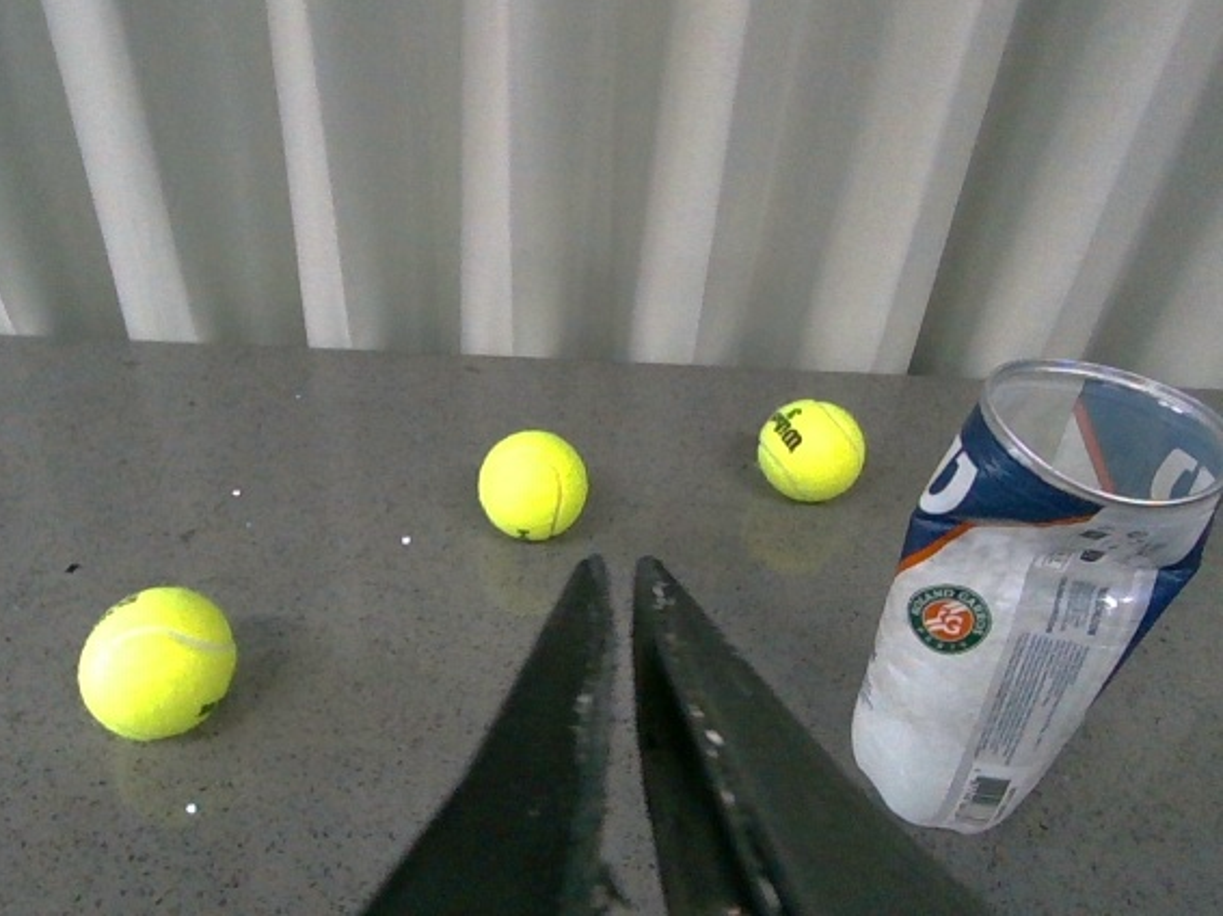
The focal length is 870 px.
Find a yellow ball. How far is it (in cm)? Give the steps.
Position in the image: (158, 657)
Endpoints: (106, 613), (207, 713)
Apparent size = √((207 - 106)² + (713 - 613)²) = 142 px
Actual size ≈ 6.5 cm
Depth = focal length · actual size / apparent size = 870 · 6.5 / 142 = 39.8 cm
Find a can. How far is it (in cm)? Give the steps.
Position in the image: (1057, 532)
Endpoints: (907, 528), (1129, 654)
Apparent size = √((1129 - 907)² + (654 - 528)²) = 255 px
Actual size ≈ 8.9 cm
Depth = focal length · actual size / apparent size = 870 · 8.9 / 255 = 30.4 cm
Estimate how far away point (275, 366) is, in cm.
72.5
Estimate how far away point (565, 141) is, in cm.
65.7
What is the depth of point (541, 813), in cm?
6.2
